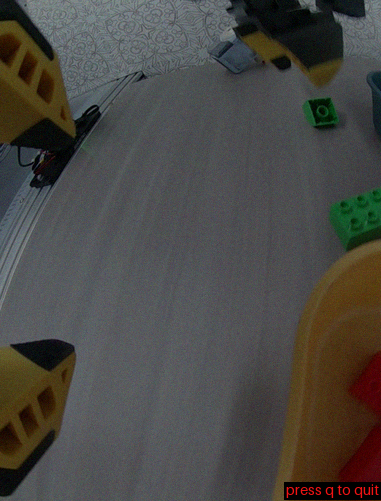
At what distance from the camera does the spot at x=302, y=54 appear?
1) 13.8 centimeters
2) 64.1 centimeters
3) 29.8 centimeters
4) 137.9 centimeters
1)
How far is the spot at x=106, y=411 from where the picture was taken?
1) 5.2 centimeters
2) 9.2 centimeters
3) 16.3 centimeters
3)
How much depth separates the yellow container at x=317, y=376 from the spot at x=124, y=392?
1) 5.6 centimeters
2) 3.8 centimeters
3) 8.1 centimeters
2)
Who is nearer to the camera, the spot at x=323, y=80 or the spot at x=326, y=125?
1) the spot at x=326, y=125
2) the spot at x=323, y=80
2)
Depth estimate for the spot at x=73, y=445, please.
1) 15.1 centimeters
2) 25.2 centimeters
1)
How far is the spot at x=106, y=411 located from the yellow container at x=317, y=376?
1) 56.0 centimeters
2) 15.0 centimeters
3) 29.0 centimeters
2)
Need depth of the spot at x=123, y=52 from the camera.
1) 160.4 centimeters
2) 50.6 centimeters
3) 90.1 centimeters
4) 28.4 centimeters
2)
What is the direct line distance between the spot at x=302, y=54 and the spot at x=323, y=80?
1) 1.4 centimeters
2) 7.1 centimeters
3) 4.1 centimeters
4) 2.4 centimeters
3)
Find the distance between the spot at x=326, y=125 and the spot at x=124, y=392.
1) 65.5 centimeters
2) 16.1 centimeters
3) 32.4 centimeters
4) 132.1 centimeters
3)
